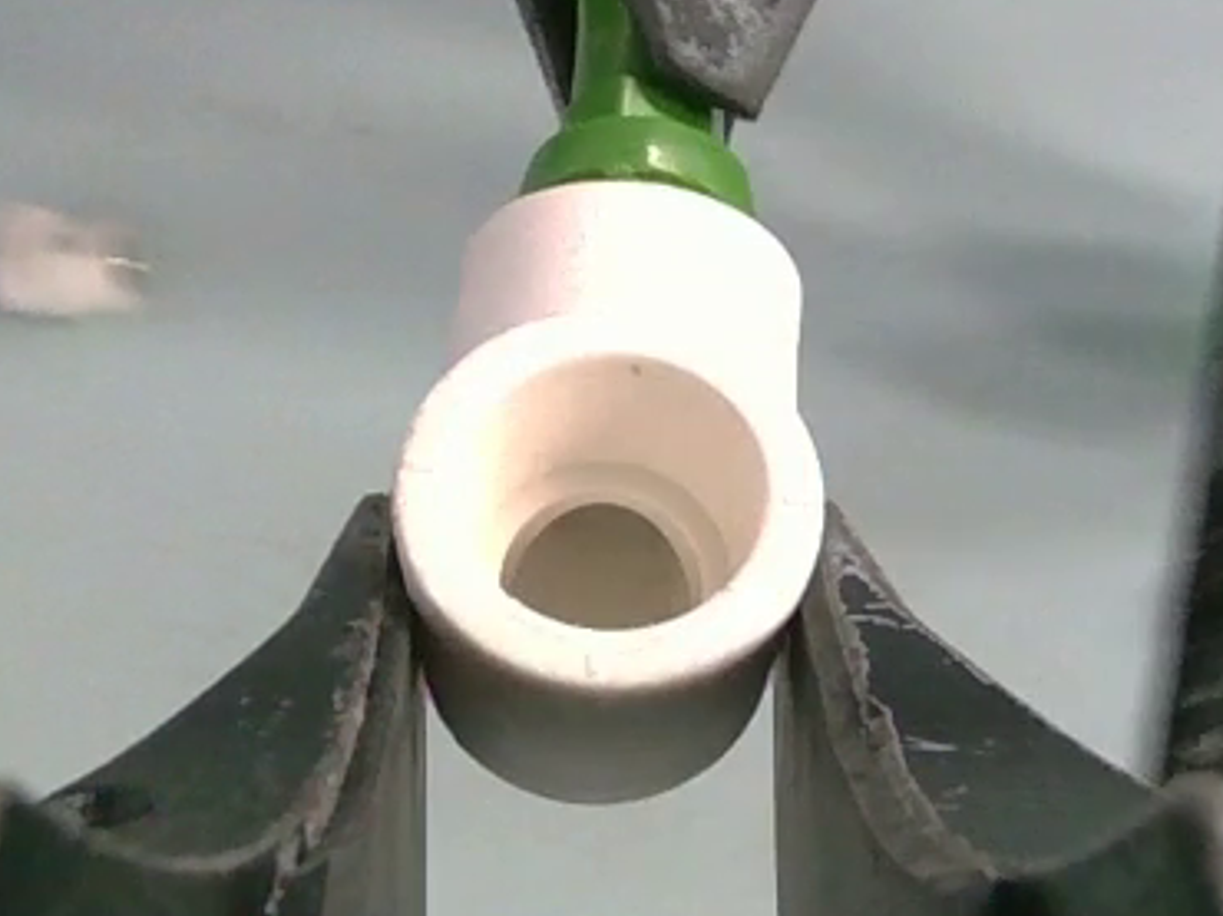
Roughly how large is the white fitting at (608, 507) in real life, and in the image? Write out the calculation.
Physical span ≈ 6.0 cm
Edge pixels: (608, 183), (608, 801)
Span in the image = 801 - 183 = 618 px
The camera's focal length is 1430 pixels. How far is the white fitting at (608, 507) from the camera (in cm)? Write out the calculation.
Distance from the camera = focal length · physical span / span in the image = 1430 · 6.0 / 618 = 13.9 cm
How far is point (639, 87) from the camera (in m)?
0.164
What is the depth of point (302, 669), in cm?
9.6
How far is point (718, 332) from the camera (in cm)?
13.6
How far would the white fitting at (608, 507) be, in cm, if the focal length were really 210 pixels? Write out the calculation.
Distance from the camera = focal length · physical span / span in the image = 210 · 6.0 / 618 = 2.0 cm
